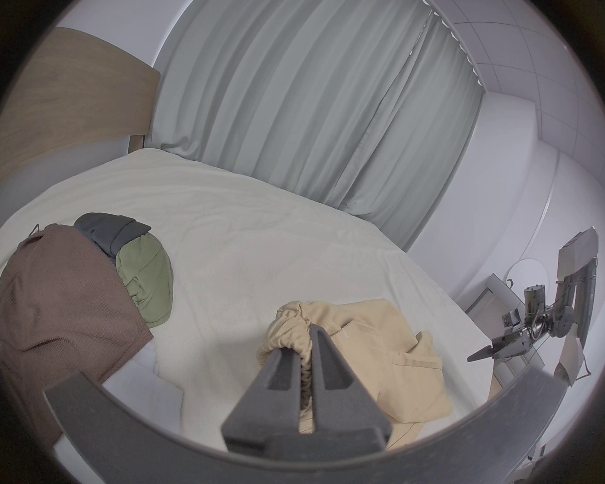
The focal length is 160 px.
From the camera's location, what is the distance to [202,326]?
18.8 cm

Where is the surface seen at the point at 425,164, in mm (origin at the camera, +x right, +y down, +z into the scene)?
(1242, -782, 1309)

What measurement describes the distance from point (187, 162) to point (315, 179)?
88.7 centimetres

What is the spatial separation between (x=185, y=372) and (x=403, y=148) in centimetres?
175.5

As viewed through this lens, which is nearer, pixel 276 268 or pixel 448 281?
pixel 276 268

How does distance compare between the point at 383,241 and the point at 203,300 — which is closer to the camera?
the point at 203,300

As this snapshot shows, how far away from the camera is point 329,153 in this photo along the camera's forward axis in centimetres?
111.2

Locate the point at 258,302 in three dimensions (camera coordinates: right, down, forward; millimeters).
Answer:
(-76, 103, 267)

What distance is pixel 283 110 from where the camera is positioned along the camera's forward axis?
0.86m

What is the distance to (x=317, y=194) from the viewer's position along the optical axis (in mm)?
1301

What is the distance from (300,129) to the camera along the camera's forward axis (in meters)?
0.95

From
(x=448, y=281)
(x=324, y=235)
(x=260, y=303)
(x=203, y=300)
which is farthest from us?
(x=448, y=281)

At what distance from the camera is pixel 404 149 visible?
1.18 metres

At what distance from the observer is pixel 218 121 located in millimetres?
777

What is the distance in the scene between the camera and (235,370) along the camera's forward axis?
16.2 centimetres

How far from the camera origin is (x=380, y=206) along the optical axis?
1476mm

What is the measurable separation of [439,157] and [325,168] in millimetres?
1330

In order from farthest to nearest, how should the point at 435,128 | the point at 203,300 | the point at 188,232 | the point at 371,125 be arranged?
1. the point at 435,128
2. the point at 371,125
3. the point at 188,232
4. the point at 203,300

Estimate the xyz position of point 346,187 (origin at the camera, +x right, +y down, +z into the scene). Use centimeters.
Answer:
(35.9, -44.3, 126.0)

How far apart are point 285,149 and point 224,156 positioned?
1.357 ft

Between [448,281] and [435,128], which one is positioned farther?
[448,281]

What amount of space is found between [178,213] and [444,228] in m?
2.35

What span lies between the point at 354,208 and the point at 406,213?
2.296 ft
